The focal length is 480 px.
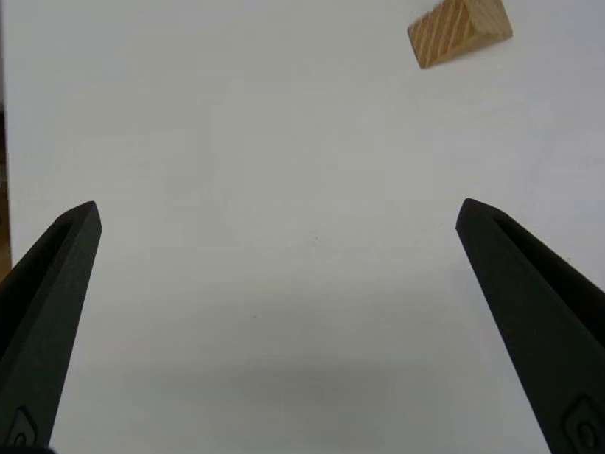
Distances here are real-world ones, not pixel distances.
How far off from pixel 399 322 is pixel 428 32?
0.155 meters

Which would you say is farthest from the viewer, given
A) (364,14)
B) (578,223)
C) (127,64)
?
(127,64)

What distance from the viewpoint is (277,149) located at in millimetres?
276

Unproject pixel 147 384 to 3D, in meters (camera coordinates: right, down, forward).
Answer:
(-0.095, 0.096, 0.279)

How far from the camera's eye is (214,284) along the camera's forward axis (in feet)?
0.907

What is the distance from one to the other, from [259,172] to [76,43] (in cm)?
15.5

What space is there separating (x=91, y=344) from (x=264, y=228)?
13.3 centimetres

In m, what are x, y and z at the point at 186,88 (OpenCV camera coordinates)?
(-0.072, -0.085, 0.287)

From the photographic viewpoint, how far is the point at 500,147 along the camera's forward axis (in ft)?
0.849

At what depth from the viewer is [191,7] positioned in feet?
0.949

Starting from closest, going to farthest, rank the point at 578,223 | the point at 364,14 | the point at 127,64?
1. the point at 578,223
2. the point at 364,14
3. the point at 127,64

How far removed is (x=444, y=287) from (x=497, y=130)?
0.281 feet

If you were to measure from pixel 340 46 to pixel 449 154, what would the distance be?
8.6 cm

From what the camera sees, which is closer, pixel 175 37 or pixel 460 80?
pixel 460 80

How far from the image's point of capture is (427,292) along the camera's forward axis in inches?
10.21

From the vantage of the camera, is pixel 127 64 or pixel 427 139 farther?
pixel 127 64

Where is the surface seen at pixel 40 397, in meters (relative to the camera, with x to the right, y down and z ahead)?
(-0.046, 0.030, 0.078)

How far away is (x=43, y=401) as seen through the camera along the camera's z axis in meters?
0.080

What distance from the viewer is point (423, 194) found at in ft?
0.862

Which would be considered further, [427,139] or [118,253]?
[118,253]

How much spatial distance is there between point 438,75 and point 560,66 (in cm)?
5.9

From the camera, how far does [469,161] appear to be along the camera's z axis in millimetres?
260

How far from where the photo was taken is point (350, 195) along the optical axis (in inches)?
10.56
